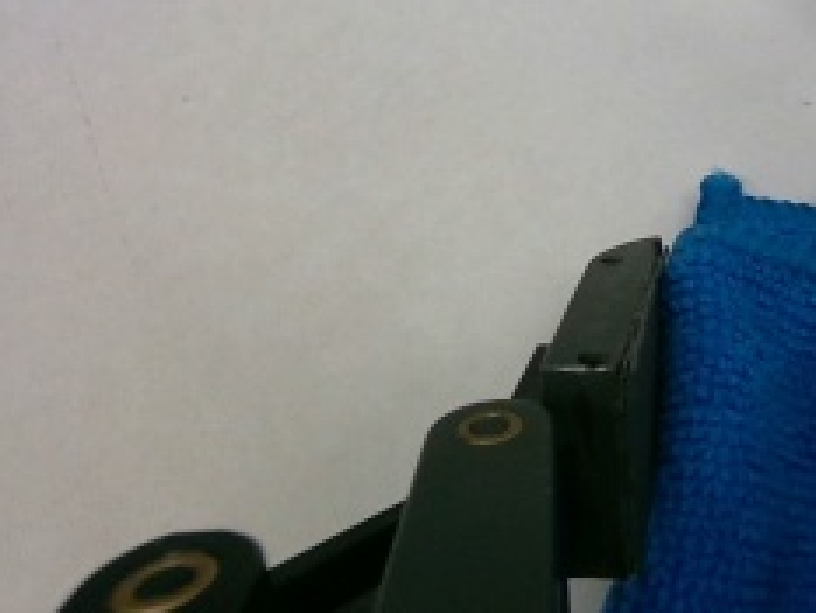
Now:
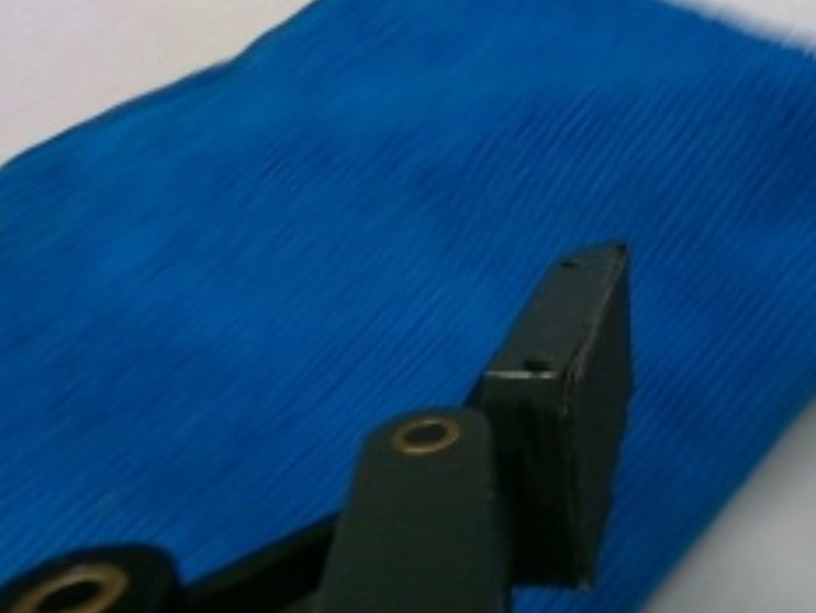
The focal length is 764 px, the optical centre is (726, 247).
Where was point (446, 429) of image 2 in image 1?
on the gripper
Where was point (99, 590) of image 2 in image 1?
on the gripper
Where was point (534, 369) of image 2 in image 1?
on the gripper
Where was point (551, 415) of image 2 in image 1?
on the gripper
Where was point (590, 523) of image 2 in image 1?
on the gripper
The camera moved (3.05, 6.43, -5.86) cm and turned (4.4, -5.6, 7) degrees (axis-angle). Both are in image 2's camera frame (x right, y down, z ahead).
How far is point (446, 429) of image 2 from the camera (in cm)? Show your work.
In image 1: it moves with the camera, so can't triangulate
Depth ≈ 6.7 cm
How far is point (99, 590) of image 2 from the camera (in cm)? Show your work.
In image 1: it moves with the camera, so can't triangulate
Depth ≈ 5.4 cm
